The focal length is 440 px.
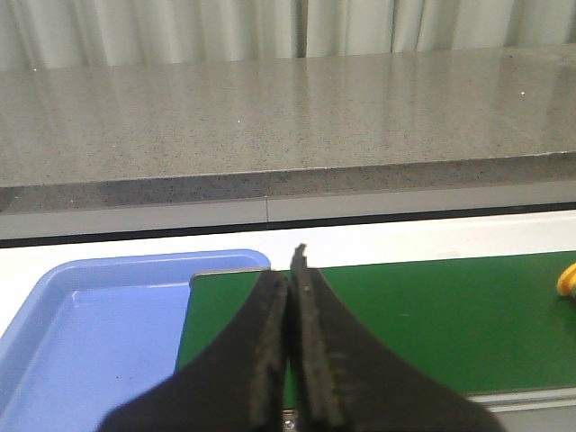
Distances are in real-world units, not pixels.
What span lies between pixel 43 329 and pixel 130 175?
0.21 meters

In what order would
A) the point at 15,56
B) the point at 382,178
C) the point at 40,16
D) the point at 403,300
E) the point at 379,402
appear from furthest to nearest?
the point at 15,56 > the point at 40,16 > the point at 382,178 > the point at 403,300 > the point at 379,402

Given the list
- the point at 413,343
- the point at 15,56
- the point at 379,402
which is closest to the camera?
the point at 379,402

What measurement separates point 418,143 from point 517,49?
0.69 m

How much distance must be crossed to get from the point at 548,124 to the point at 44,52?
1107 millimetres

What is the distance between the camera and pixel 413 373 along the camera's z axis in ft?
0.23

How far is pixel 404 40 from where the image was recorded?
1141mm

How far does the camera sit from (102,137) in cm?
70.7

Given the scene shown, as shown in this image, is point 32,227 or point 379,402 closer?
point 379,402

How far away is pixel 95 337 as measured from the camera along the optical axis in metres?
0.47

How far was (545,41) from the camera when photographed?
3.868ft

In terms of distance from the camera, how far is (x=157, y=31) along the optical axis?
1.12m

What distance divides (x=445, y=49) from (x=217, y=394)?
4.063 feet

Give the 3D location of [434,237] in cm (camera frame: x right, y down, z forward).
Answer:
(19.5, 5.5, 59.5)

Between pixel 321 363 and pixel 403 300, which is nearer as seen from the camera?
pixel 321 363

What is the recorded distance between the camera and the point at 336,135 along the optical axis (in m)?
0.68

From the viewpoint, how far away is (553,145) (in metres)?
0.60

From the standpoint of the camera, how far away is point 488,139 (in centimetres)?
63.4

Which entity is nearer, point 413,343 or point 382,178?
point 413,343

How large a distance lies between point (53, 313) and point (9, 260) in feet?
0.50

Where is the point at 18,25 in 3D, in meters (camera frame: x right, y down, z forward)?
(-0.670, -0.422, 1.101)

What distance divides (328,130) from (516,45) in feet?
2.56

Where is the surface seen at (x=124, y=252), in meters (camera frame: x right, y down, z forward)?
(-0.218, 0.075, 0.590)
